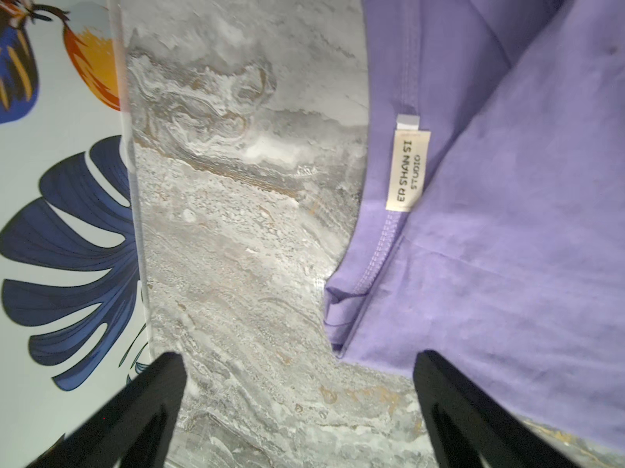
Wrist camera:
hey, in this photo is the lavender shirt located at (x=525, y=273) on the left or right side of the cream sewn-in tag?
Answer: Right.
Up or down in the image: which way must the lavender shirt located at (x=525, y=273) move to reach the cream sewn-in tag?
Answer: Up.
